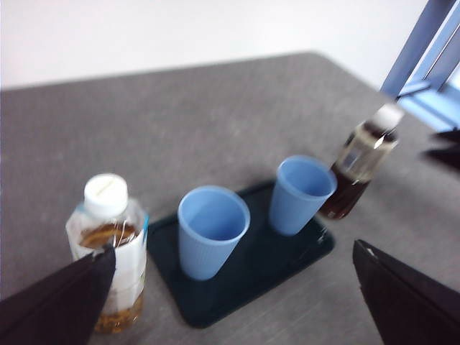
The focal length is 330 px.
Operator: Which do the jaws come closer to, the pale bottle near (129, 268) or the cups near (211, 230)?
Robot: The pale bottle
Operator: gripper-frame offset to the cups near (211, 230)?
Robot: 33 mm to the left, then 158 mm down, then 284 mm forward
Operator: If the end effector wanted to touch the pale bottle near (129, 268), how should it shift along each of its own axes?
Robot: 91 mm to the left, then 103 mm down, then 128 mm forward
